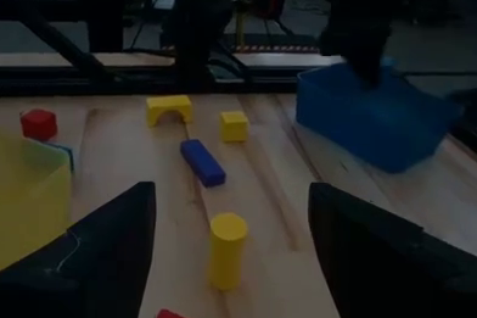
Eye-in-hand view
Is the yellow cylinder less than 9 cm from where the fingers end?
No.
